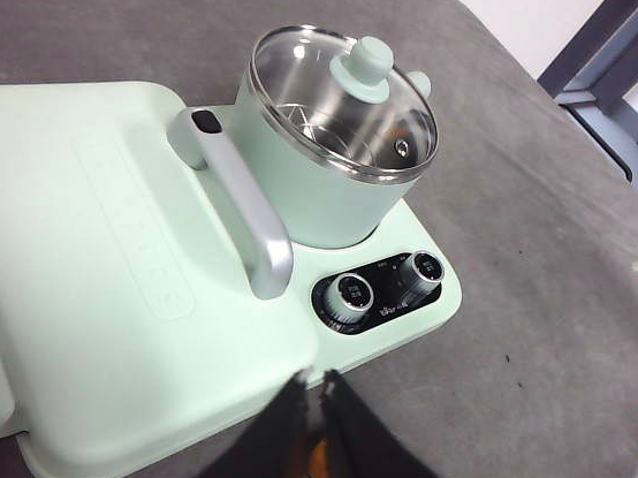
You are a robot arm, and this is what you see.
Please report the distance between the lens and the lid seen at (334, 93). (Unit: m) I'd estimate 0.388 m.
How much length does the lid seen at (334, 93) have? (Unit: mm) Around 154 mm, longest side.
